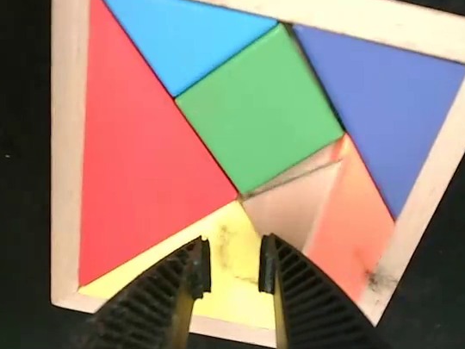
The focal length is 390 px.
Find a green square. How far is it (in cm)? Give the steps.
Position in the image: (259, 119)
Edges: (209, 149), (313, 78)
Size in pixels = √((313 - 209)² + (149 - 78)²) = 126 px
Physical size ≈ 3.9 cm
Depth = focal length × physical size / size in pixels = 390 × 3.9 / 126 = 12.1 cm
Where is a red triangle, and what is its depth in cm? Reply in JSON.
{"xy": [138, 161], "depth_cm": 13.1}
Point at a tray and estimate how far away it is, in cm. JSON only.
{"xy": [224, 324], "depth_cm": 16.0}
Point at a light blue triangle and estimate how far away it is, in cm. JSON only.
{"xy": [186, 36], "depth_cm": 11.5}
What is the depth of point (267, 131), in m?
0.125
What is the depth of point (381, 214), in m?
0.139
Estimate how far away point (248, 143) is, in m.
0.126
